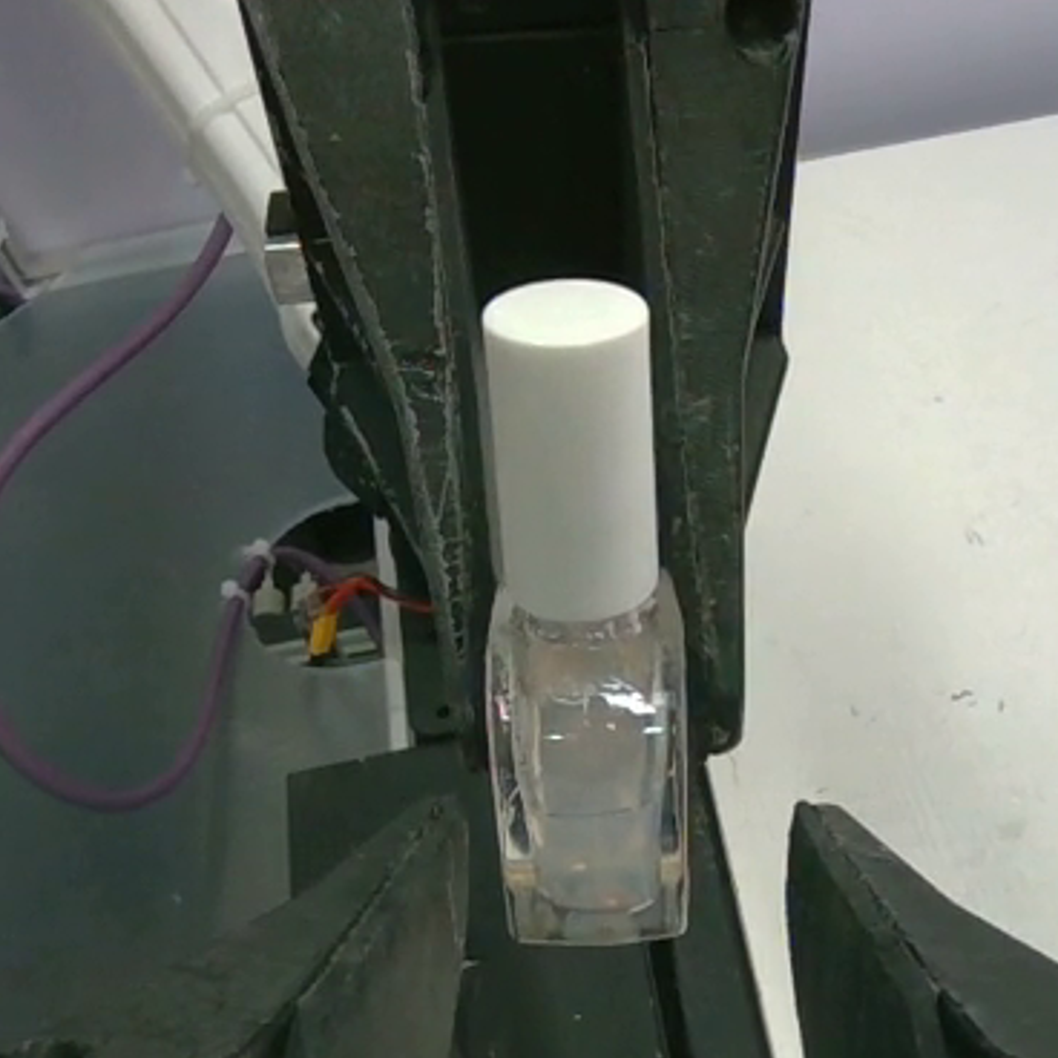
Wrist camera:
Prompt: What width must the gripper clear to close on the white cap at pixel [562, 326]? Roughly is fine. Tell me briefly.
Response: The white cap at pixel [562, 326]: about 15 mm.

Prompt: What's the span of the white cap at pixel [562, 326] along its longest direction? Roughly is fine. Tell me briefly.
Response: Probably 32 mm.

